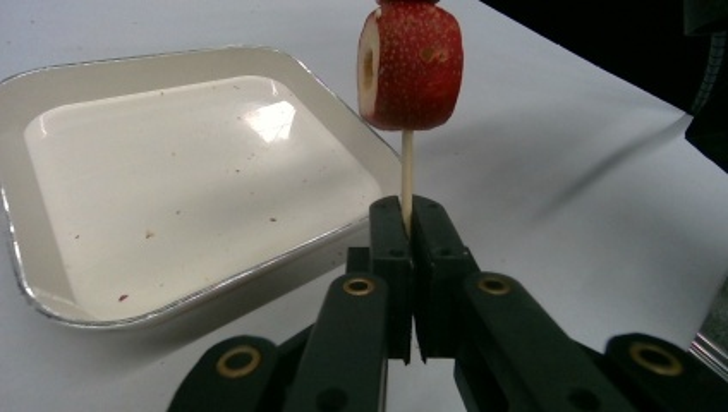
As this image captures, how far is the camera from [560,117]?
0.966ft

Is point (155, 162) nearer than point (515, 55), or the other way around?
point (155, 162)

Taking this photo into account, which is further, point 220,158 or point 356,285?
point 220,158

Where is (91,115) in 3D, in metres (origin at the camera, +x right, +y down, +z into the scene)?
(-0.137, -0.046, 0.186)

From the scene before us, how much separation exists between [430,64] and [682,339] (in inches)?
7.25

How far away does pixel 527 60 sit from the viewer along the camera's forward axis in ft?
1.184

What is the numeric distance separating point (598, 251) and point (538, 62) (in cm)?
23.8

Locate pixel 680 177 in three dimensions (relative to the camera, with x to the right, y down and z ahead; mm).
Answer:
(229, -21, 268)

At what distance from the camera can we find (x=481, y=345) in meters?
0.062

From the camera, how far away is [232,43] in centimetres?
26.8

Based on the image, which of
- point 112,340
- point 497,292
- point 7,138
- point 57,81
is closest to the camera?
point 497,292

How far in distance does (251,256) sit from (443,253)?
0.316 feet

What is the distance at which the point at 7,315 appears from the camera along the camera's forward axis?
4.76 inches

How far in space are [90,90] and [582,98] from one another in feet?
1.189

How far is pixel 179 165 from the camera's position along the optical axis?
0.575ft

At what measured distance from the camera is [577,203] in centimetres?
22.3

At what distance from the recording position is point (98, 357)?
11.8 cm
